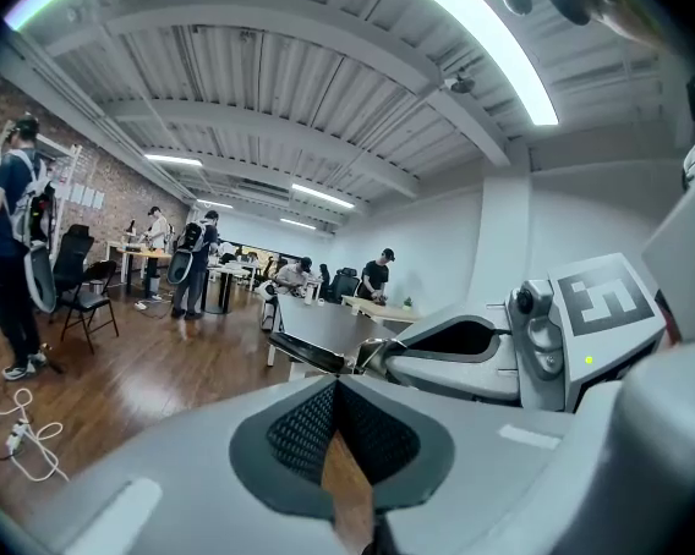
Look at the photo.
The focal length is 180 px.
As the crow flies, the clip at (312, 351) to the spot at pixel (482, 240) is 231 cm.
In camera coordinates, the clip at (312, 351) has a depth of 14 cm.
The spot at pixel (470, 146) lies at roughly 186 cm from the camera.
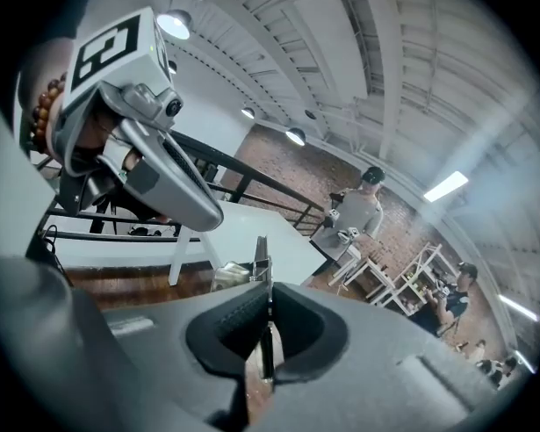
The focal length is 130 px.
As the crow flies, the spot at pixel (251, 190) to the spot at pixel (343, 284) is 432 cm.
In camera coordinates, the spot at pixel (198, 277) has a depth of 102 cm.
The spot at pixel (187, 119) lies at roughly 389 cm from the camera.
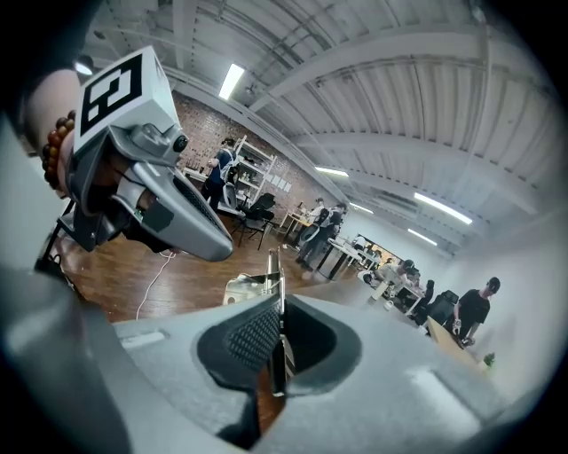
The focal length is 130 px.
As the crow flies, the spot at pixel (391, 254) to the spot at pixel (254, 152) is 609 cm.
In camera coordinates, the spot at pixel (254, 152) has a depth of 325 cm.
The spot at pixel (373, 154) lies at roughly 265 cm from the camera.
